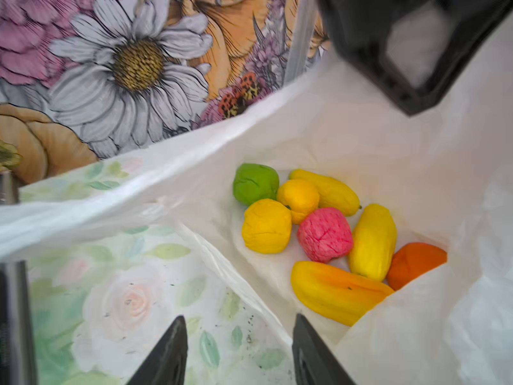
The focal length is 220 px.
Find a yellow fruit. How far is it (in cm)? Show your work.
Location: (268, 226)
Edges: (244, 222), (290, 230)
Size in the image = sqrt((290 - 244)^2 + (230 - 222)^2) = 47 px
Physical size ≈ 6.3 cm
Depth = focal length * physical size / size in the image = 220 * 6.3 / 47 = 29.5 cm
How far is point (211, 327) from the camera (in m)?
0.251
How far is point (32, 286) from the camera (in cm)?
27.3
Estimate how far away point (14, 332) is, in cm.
24.0
